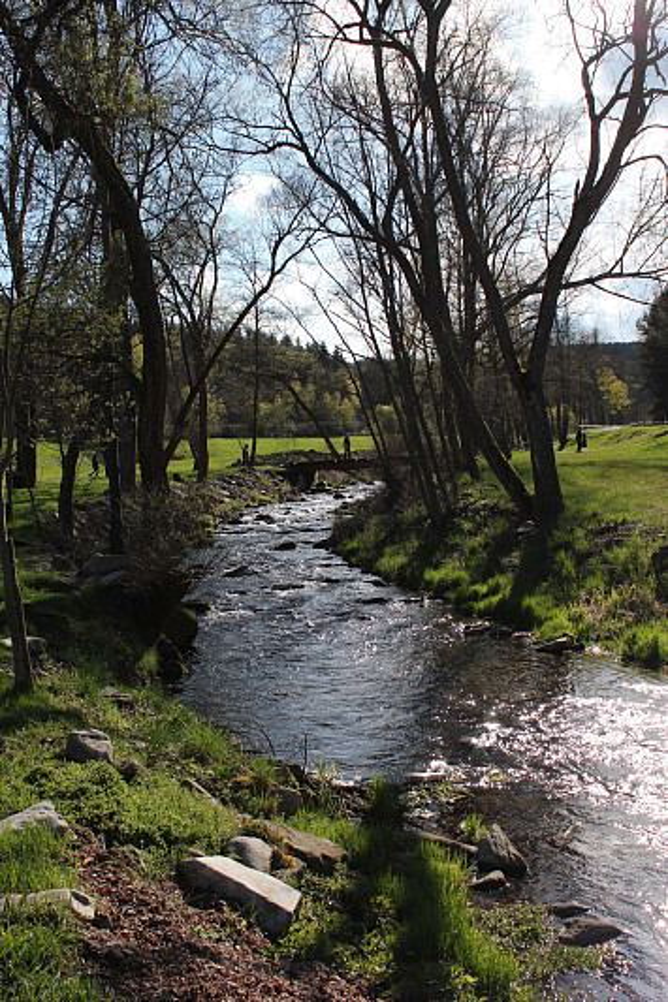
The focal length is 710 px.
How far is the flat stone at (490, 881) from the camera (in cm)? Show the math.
Endpoints: (469, 886), (505, 877)
True size ≈ 22.8 cm
Size in pixels = √((505 − 469)² + (886 − 877)²) = 37 px
Distance = focal length × true size / size in pixels = 710 × 22.8 / 37 = 437.5 cm
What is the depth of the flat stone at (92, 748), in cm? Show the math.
Endpoints: (64, 746), (113, 746)
True size ≈ 33.0 cm
Size in pixels = 113 − 64 = 49 px
Distance = focal length × true size / size in pixels = 710 × 33.0 / 49 = 478.2 cm
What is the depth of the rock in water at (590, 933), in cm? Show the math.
Endpoints: (558, 937), (620, 927)
True size ≈ 33.9 cm
Size in pixels = √((620 − 558)² + (937 − 927)²) = 63 px
Distance = focal length × true size / size in pixels = 710 × 33.9 / 63 = 382.0 cm
